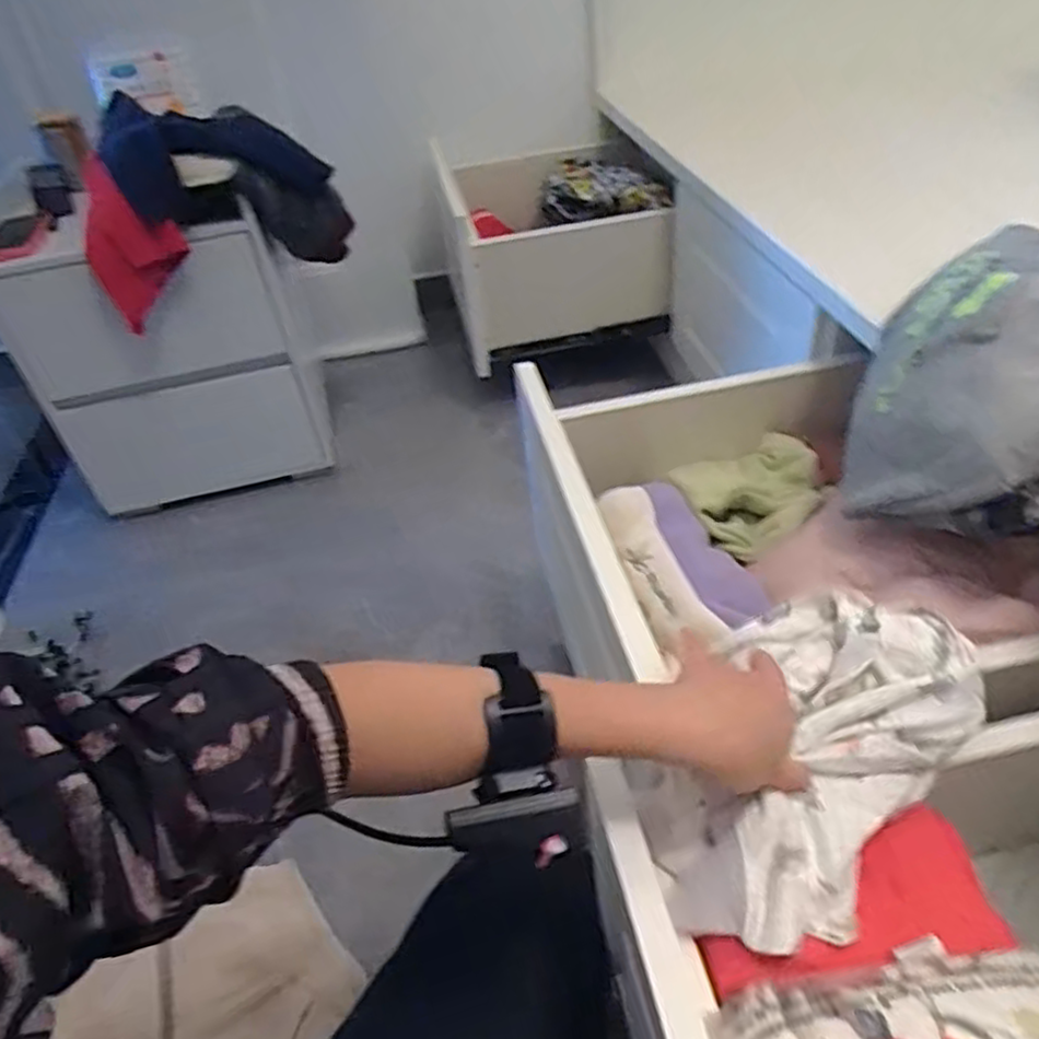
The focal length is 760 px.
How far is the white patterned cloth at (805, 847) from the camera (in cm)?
49.6
